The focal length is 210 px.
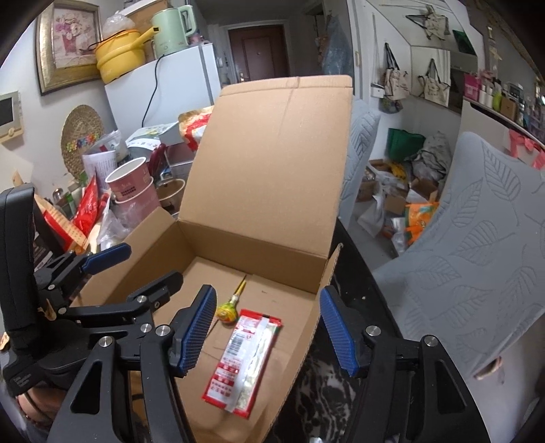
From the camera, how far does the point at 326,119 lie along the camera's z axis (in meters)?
0.227

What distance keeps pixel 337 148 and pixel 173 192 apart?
0.367 meters

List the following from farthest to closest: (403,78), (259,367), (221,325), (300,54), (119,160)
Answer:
(300,54)
(403,78)
(119,160)
(221,325)
(259,367)

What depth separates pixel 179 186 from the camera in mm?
442

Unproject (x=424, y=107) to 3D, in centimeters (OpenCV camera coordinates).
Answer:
(142.8, -114.2, 125.9)

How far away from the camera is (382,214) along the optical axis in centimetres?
129.7

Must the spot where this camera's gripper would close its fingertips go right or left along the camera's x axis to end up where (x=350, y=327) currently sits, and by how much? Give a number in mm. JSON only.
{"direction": "right", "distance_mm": 33}

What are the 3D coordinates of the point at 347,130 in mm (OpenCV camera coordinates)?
(95, -123, 217)

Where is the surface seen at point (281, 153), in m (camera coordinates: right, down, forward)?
(0.016, -0.099, 0.247)

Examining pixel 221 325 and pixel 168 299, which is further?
pixel 221 325

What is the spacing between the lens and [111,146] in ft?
1.244

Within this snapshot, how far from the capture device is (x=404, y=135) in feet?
4.744

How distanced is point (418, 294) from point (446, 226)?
181 millimetres

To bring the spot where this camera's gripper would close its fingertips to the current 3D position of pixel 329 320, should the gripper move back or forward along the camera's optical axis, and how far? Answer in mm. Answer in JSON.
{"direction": "back", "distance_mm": 36}

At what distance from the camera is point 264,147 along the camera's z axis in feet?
0.845

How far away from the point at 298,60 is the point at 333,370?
139.20 inches

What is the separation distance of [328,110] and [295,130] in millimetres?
52

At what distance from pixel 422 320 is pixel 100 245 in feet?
2.414

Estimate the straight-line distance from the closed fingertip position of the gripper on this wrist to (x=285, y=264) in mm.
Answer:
133

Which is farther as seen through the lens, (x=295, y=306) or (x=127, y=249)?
(x=295, y=306)

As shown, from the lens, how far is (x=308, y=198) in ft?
0.755

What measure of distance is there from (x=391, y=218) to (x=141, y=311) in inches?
54.45

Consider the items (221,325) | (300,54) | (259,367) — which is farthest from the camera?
(300,54)

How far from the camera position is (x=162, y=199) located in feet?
1.277

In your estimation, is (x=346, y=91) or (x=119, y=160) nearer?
(x=346, y=91)

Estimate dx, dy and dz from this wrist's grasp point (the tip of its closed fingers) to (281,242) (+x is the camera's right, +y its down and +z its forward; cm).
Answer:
(1.3, -2.5, 11.0)

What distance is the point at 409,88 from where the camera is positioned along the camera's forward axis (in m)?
1.231
